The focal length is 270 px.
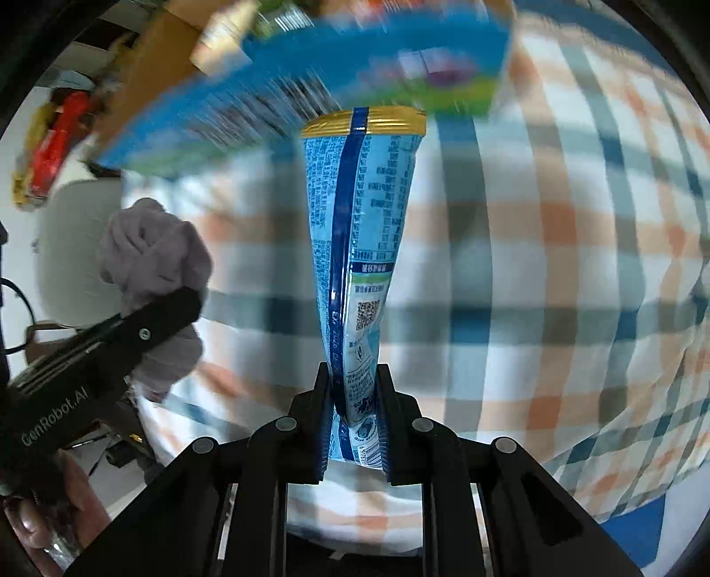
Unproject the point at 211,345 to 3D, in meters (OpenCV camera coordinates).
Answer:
(-0.146, 0.046, 0.255)

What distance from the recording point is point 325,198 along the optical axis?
77 millimetres

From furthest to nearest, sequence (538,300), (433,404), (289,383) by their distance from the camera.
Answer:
(289,383) > (433,404) > (538,300)

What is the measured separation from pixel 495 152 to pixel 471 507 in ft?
0.717

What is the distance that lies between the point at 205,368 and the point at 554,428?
13.92 inches

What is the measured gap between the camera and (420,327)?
7.91 inches

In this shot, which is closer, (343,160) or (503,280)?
(343,160)

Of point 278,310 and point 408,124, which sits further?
point 278,310

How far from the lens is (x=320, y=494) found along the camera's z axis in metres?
0.239

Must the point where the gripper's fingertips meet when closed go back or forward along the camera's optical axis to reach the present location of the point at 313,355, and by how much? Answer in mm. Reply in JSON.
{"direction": "forward", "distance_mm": 95}

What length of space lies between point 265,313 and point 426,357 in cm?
14.2

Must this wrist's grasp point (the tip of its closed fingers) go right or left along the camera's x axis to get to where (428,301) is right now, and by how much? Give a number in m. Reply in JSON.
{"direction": "right", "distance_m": 0.055}

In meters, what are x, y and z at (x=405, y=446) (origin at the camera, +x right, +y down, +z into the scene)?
(0.015, 0.041, 0.069)

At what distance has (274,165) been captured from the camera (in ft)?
0.703

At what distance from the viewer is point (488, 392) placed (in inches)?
7.50

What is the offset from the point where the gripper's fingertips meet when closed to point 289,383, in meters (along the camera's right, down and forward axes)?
(-0.057, 0.037, 0.104)

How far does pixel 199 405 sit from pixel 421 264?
11.59 inches

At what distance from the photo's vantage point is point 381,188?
0.072 meters

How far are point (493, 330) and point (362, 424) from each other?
130 mm

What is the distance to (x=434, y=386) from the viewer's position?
0.665ft

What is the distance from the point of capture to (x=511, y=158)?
16.4 centimetres

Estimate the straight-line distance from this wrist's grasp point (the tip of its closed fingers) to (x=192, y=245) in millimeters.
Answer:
112

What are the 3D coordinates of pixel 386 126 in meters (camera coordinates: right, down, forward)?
(0.010, -0.050, 0.067)

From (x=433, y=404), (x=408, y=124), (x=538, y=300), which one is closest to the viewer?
(x=408, y=124)

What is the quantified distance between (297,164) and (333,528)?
0.393 metres

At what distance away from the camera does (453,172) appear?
179 millimetres

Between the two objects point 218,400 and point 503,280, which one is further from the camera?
point 218,400
